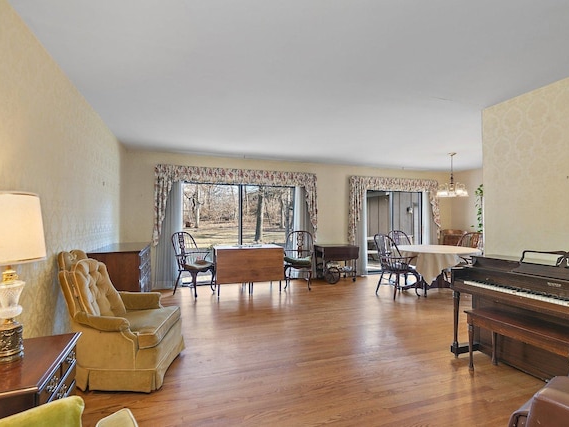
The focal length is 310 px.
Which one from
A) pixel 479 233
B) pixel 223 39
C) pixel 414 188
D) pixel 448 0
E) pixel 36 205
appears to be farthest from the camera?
pixel 414 188

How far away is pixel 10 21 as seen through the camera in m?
1.60

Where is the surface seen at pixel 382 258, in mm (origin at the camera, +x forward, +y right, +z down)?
(5091, 1613, 743)

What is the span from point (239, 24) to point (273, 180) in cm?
404

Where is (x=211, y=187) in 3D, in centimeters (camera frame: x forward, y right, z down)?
(559, -135, -48)

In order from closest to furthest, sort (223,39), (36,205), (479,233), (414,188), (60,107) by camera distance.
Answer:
(36,205), (223,39), (60,107), (479,233), (414,188)

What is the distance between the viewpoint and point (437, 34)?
1915 mm

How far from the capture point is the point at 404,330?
3.30 m

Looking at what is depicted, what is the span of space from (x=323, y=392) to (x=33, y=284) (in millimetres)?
2020

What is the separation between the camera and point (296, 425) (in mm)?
1753

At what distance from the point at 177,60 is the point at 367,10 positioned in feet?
4.36

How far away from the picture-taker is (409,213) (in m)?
7.18

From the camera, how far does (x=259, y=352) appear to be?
106 inches

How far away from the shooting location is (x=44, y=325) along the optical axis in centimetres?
206

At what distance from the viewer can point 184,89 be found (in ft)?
8.76

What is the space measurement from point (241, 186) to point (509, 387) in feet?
15.2

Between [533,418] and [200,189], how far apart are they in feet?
16.9

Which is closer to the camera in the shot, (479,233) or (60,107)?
(60,107)

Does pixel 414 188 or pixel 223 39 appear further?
pixel 414 188

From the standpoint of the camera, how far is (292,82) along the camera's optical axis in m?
2.56

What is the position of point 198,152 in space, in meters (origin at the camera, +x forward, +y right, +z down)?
(5.13, -1.46, -1.03)

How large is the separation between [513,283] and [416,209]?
5.05 meters

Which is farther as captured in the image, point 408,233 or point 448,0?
point 408,233
